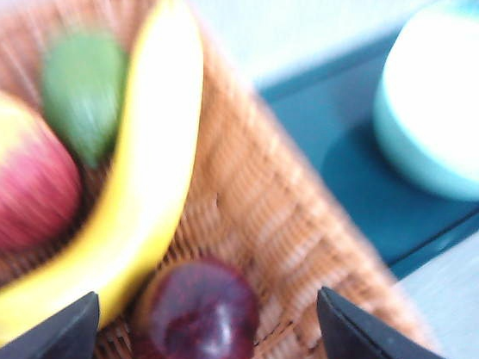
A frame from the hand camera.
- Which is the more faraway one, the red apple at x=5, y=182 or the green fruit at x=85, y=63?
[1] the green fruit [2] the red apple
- [1] the green fruit
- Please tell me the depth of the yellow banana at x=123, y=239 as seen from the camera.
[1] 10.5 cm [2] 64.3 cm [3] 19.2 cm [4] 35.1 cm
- [3] 19.2 cm
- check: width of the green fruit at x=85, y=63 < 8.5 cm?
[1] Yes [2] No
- [1] Yes
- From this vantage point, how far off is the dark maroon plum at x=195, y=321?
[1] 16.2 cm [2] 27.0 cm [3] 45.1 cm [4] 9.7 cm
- [1] 16.2 cm
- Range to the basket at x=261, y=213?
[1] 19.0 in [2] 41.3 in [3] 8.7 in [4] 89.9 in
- [3] 8.7 in
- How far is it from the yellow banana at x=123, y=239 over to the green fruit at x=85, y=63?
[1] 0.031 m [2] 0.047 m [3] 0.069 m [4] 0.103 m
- [4] 0.103 m
